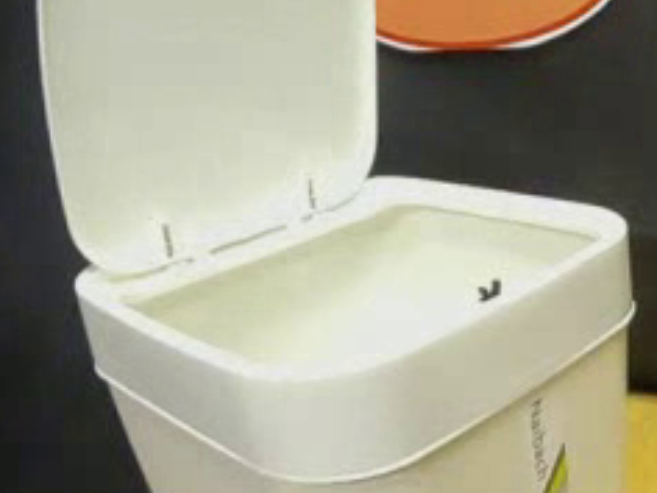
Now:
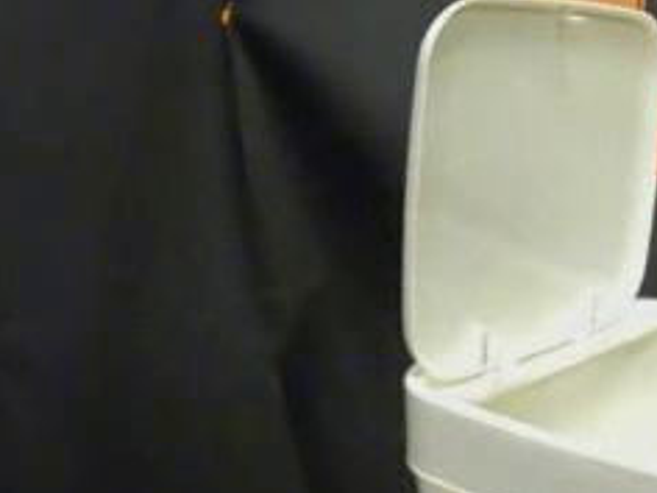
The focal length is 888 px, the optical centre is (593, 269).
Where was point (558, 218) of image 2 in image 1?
[241, 104]
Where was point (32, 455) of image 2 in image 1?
out of view
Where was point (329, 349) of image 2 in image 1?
hidden
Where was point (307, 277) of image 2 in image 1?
hidden
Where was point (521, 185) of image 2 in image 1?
[195, 72]
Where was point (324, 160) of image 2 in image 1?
hidden
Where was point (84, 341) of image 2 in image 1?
out of view
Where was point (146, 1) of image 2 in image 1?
out of view
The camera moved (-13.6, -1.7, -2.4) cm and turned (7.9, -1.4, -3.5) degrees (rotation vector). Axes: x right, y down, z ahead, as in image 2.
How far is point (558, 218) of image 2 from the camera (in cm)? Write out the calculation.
In image 1: (241, 104)
Lens distortion: too large to triangulate
Estimated depth ≈ 44.0 cm
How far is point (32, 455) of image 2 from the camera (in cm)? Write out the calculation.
In image 1: out of view, so can't triangulate
Estimated depth ≈ 63.1 cm
